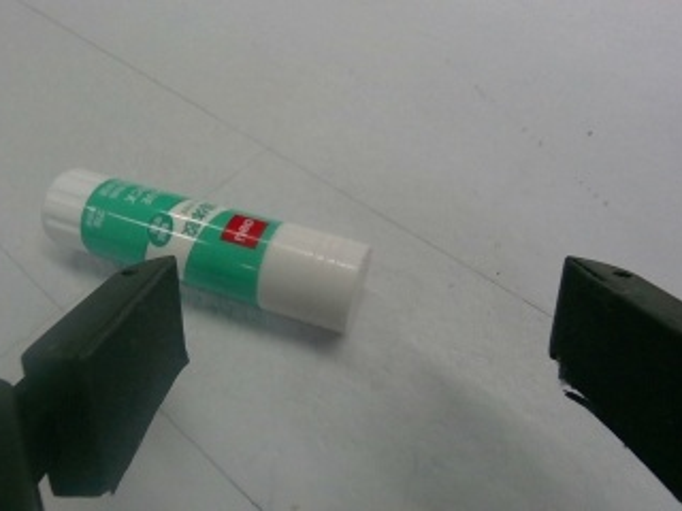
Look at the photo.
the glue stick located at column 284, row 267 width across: 23 mm
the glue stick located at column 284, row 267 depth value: 124 mm
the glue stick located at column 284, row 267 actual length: 95 mm
